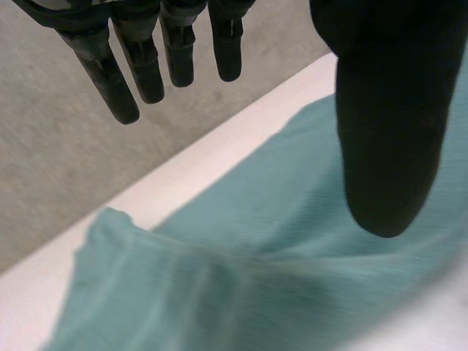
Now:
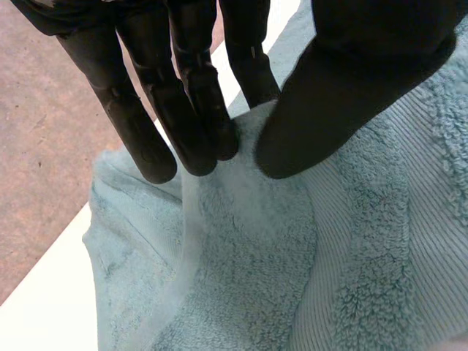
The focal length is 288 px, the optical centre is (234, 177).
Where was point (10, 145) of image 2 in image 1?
[54, 157]
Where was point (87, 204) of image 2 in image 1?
[93, 213]
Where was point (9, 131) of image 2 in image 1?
[57, 147]
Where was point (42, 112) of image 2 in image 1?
[83, 138]
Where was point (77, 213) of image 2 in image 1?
[85, 217]
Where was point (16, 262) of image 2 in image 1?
[30, 241]
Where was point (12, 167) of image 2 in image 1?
[49, 173]
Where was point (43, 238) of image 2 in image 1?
[54, 229]
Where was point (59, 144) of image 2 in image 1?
[88, 164]
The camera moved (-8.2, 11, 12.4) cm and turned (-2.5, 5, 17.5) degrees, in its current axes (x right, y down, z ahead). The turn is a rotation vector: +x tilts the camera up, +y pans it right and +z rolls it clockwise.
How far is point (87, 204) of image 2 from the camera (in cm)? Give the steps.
In image 1: (93, 213)
Lens distortion: small
Corrected for the turn = (93, 213) rotated by (2.5, -5, -17.5) degrees = (79, 248)
Shift in y = 248 − 204 = 44 px
Pixels from centre = 248 − 177 = 71 px
Depth = (focal length × move down − pixels from centre × move ahead) ÷ shift = (288 × 11 − 71 × 12.4) ÷ 44 = (3168 − 880.4) ÷ 44 = 2287.6 ÷ 44 = 52.0 cm
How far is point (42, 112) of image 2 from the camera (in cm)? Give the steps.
In image 1: (83, 138)
Lens distortion: small
Corrected for the turn = (83, 138) rotated by (2.5, -5, -17.5) degrees = (42, 177)
Shift in y = 177 − 112 = 65 px
Pixels from centre = 177 − 177 = 0 px
Depth = (focal length × move down − pixels from centre × move ahead) ÷ shift = (288 × 11 − 0 × 12.4) ÷ 65 = (3168 − 0) ÷ 65 = 3168 ÷ 65 = 48.7 cm
